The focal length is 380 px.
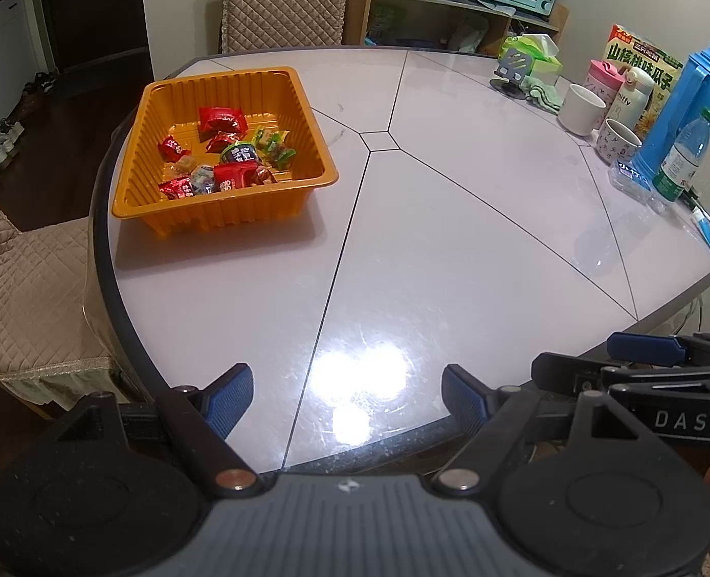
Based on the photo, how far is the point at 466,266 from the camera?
39.8 cm

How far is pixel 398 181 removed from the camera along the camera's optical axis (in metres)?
0.46

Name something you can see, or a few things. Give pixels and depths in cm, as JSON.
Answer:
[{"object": "snack box", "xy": [642, 64], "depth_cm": 57.8}]

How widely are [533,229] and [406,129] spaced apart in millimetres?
240

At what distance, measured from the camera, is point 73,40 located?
1.87 meters

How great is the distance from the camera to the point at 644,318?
0.40 m

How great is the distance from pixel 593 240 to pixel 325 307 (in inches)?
15.28

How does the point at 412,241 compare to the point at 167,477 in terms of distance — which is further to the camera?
the point at 412,241

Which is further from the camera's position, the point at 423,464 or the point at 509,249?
the point at 509,249

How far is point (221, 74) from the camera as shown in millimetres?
450

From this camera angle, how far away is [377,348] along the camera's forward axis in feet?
1.09

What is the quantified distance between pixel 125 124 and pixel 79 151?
1545mm

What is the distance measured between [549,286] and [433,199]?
174 millimetres

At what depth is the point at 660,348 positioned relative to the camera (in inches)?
7.14

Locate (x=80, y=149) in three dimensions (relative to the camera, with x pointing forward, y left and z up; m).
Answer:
(1.510, 1.431, 0.717)

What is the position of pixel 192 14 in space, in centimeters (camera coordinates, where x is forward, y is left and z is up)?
(111.0, 63.6, 107.3)

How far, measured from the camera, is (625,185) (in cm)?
54.2

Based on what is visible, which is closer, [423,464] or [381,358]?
[423,464]
